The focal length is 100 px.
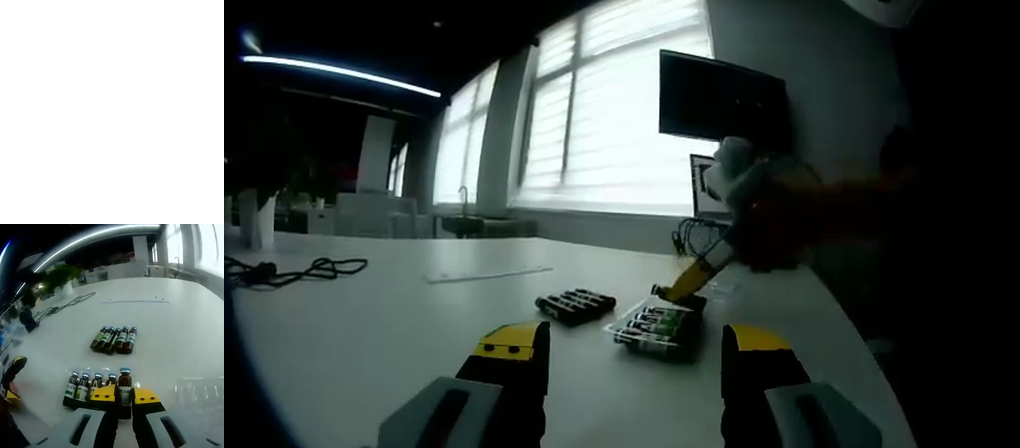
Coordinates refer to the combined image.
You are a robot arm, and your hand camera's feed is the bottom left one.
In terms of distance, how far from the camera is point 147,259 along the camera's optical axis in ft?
9.329

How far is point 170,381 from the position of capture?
0.419 feet

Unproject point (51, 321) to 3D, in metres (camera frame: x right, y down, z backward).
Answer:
(-0.313, -0.075, -0.436)

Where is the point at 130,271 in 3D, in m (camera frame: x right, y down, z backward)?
(0.189, -0.788, -0.991)

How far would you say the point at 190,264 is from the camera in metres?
1.051

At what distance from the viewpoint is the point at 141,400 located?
2.77 inches

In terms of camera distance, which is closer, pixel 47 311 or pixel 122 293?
pixel 122 293

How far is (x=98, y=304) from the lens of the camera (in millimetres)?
423

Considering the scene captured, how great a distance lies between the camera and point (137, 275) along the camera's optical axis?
3.258 feet

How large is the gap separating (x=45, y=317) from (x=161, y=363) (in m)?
0.652

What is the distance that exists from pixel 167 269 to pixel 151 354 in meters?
2.552

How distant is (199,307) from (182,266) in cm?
212.4

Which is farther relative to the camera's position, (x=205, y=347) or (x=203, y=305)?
(x=203, y=305)

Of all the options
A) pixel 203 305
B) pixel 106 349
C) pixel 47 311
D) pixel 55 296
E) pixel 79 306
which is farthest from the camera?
pixel 55 296

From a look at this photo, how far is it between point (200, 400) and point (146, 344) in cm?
15.8

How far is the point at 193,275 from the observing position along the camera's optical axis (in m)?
0.960

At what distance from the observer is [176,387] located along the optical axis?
11.6 cm

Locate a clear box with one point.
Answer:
(206,393)

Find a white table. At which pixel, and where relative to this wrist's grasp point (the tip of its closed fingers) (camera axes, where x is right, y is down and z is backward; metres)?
[193,331], offset (0.176, -0.074, -0.069)
